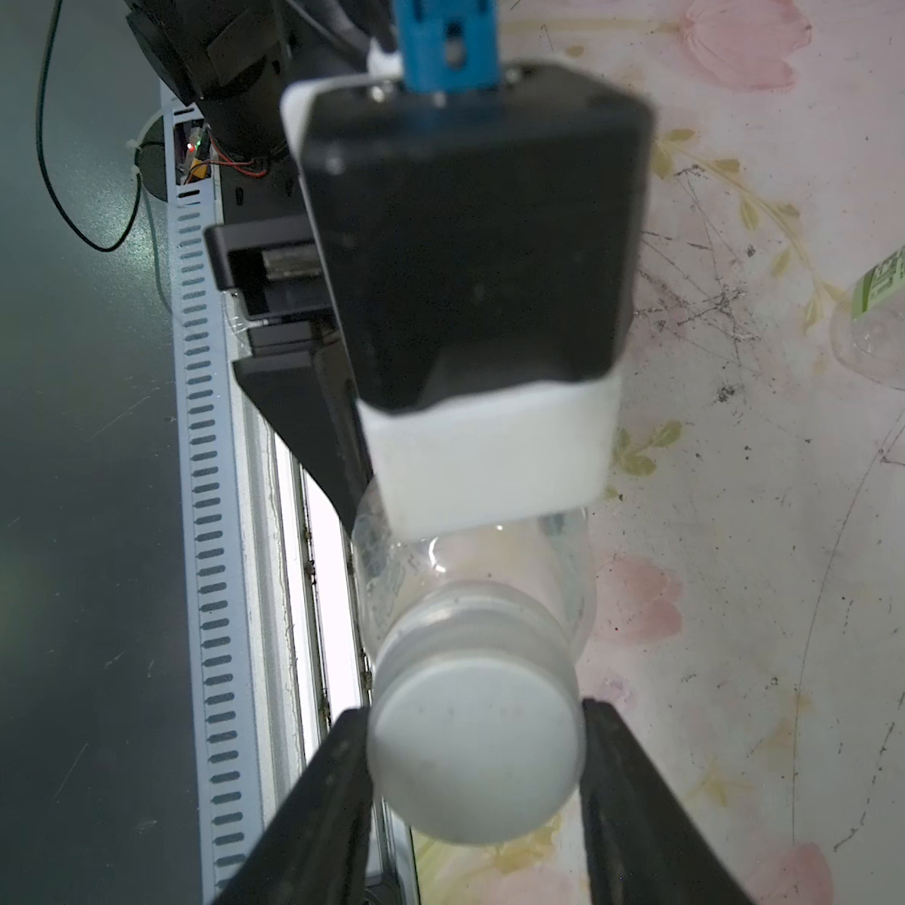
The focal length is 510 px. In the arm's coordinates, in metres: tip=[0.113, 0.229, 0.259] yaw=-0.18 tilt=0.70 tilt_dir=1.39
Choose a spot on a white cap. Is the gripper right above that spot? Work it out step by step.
White cap: pixel (475, 727)
Spot straight below the gripper: (474, 731)
Gap right in the picture ~ -0.001 m
Gap up in the picture ~ 0.004 m
Picture right, in the arm's axes = (cos(yaw), sin(yaw)) = (cos(-0.18), sin(-0.18)) = (0.984, -0.179)
Picture up, in the arm's axes = (-sin(yaw), cos(yaw)) = (0.179, 0.984)
Move = gap right * picture right + gap up * picture up = -0.001 * (0.984, -0.179) + 0.004 * (0.179, 0.984) = (0.000, 0.004) m
Target = tip + move = (0.113, 0.229) + (0.000, 0.004) = (0.113, 0.233) m
Distance to move = sqrt(0.000**2 + 0.004**2) = 0.004 m
Lined up (within 0.02 m)? 0.004 < 0.02, so yes
